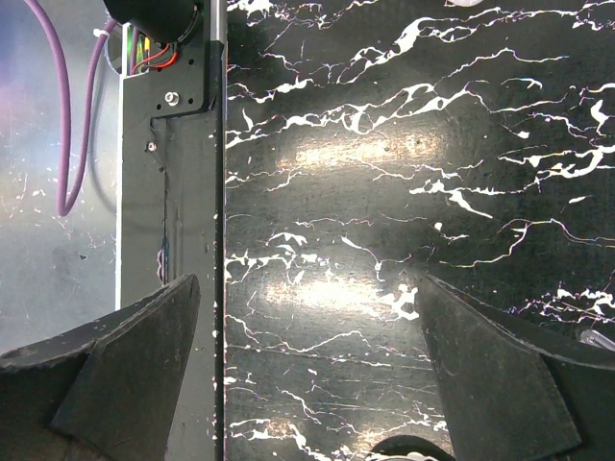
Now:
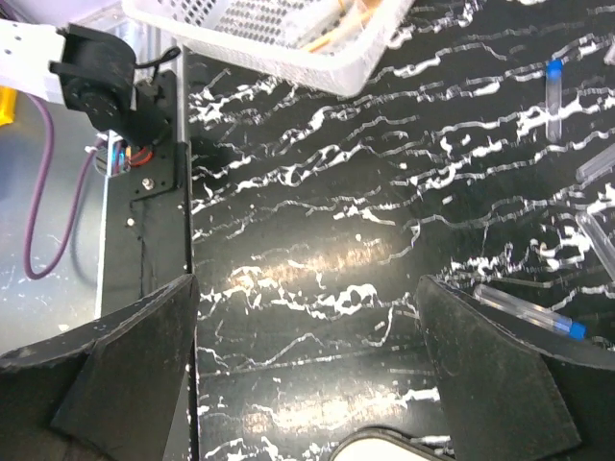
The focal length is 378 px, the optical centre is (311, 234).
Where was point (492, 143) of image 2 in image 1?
out of view
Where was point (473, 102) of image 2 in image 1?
out of view
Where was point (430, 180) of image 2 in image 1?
[558, 165]
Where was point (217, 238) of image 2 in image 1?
[256, 188]
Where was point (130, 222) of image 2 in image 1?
[150, 146]
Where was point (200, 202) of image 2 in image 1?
[236, 134]
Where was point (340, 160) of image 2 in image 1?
[432, 109]
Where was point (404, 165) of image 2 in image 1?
[525, 135]
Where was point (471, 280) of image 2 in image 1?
[579, 318]
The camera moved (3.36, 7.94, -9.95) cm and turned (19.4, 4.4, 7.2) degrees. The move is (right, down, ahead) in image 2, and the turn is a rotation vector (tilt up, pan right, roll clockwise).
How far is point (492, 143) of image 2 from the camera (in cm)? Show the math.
Same point in image 1: out of view, so can't triangulate
Depth ≈ 37.8 cm
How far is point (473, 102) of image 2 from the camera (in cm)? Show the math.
Same point in image 1: out of view, so can't triangulate
Depth ≈ 39.8 cm
